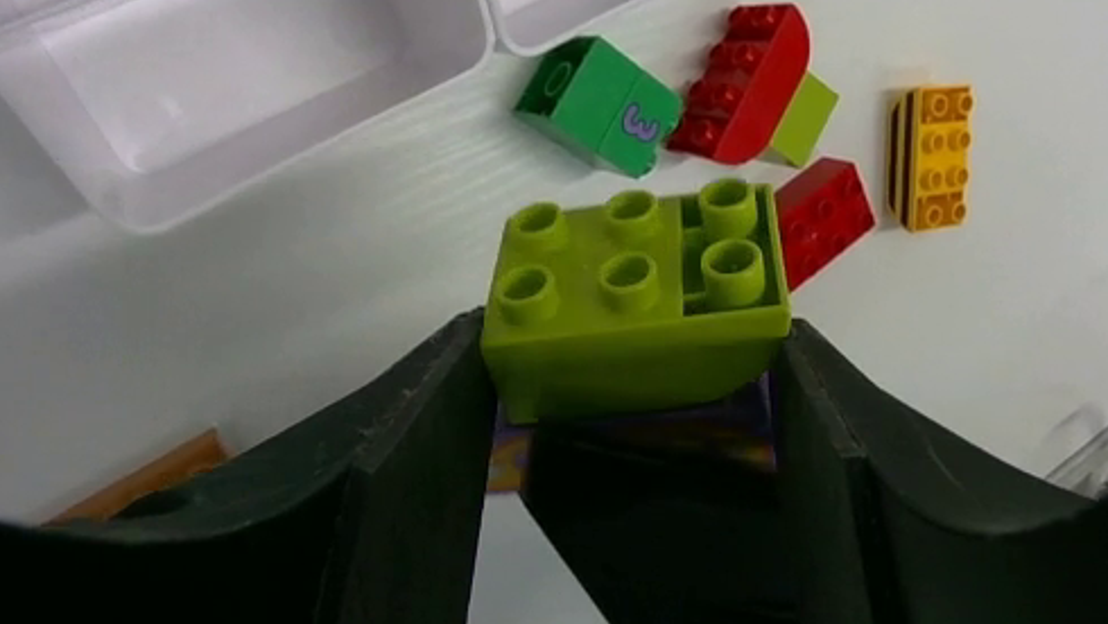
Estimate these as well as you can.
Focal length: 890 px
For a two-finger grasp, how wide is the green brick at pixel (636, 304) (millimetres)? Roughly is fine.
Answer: 46
